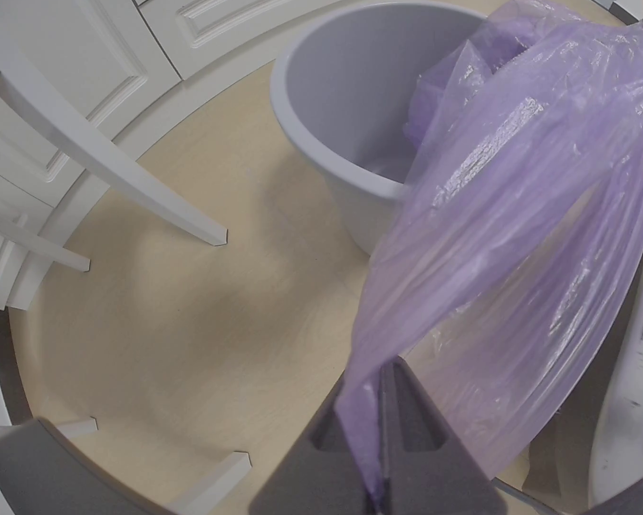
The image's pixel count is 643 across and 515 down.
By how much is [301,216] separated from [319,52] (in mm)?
239

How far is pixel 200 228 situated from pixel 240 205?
0.305 ft

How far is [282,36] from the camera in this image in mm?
446

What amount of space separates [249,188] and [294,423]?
0.36 m

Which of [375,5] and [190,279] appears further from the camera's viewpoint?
[190,279]

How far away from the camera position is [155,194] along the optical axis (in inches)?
9.70

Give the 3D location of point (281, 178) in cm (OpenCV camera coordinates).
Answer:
(-7.0, -12.9, 40.1)

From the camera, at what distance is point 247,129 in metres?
0.45

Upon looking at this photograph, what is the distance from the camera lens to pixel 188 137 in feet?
1.56

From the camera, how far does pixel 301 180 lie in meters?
0.39

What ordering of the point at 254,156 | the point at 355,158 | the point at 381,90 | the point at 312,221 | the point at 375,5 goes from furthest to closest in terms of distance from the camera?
the point at 254,156 > the point at 312,221 > the point at 355,158 > the point at 381,90 > the point at 375,5

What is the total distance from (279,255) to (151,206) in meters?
0.18

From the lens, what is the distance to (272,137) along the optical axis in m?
0.43

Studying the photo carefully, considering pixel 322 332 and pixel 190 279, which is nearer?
pixel 322 332

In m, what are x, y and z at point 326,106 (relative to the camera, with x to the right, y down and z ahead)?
(0.000, -0.137, 0.201)

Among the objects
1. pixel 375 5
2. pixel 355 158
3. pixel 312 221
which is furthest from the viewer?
pixel 312 221

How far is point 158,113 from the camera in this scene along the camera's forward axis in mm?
441

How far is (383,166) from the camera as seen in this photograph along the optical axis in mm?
347

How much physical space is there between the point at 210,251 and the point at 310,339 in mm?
209

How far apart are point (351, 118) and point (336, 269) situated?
19.8 cm

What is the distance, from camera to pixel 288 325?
342 millimetres

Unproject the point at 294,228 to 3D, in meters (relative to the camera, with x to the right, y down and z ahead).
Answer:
(-0.041, -0.043, 0.374)
